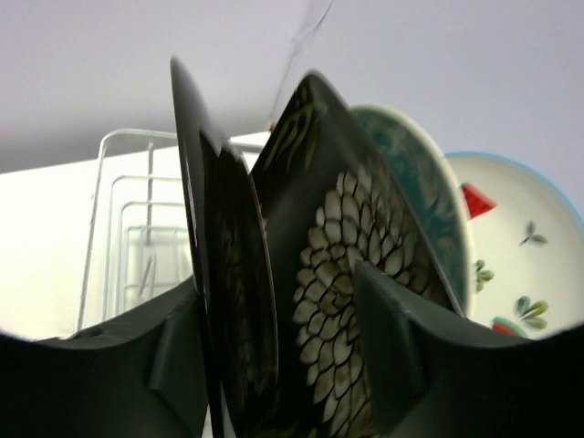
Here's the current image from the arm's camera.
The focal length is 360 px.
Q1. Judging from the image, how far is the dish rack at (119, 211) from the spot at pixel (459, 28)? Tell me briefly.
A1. Around 36.8 centimetres, point to point.

